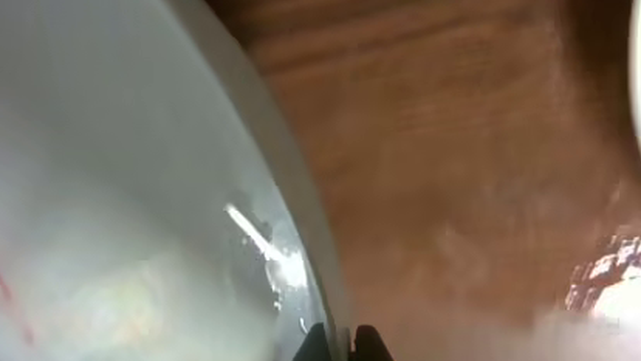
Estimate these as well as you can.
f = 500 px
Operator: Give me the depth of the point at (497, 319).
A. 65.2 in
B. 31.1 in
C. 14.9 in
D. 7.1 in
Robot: D
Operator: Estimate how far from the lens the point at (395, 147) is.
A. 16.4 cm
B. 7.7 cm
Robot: A
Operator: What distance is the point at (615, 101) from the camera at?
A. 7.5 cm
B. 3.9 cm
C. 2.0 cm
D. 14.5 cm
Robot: D
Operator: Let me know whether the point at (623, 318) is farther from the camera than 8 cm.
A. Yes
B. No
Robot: A
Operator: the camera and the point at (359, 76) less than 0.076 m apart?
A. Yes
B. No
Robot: B
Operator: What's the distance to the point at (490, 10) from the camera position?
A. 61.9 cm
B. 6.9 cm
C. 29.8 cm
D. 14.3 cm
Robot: D
